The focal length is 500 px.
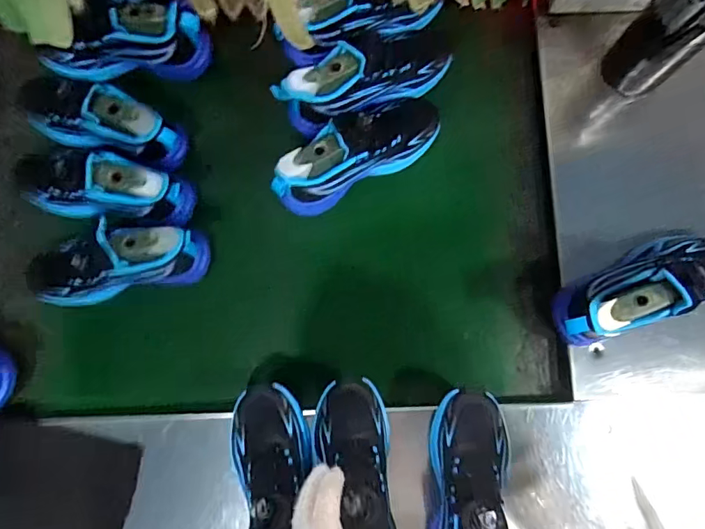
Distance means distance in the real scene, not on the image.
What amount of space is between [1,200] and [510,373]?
0.732 metres

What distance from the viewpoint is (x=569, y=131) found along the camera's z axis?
71.6 cm

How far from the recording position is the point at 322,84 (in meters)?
0.608

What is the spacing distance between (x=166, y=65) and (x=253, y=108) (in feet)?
0.491

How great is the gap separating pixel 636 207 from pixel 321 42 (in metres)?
0.533

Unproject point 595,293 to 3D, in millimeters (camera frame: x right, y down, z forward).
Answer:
(279, 33, 573)

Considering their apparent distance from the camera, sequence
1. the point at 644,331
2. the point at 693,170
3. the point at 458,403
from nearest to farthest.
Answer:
the point at 458,403 → the point at 644,331 → the point at 693,170

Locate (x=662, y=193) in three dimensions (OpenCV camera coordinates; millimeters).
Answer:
(460, -105, 741)

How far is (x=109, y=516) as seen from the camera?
605mm

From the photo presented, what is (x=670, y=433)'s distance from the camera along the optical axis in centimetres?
63.3

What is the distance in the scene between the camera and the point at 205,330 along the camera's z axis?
747 millimetres

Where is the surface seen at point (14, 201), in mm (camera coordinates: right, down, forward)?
(-471, -88, 694)

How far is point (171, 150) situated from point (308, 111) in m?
0.190

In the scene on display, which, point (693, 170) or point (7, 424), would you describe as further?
point (693, 170)

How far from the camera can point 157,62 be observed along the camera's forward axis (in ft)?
2.223

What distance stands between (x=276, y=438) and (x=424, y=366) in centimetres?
22.0

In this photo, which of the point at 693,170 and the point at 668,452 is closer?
the point at 668,452

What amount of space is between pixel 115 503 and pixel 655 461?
0.670m

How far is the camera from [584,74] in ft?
2.303

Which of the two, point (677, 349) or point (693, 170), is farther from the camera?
point (693, 170)

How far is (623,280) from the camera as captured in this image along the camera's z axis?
560 mm

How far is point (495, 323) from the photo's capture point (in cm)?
67.9

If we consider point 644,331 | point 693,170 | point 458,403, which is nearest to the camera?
point 458,403
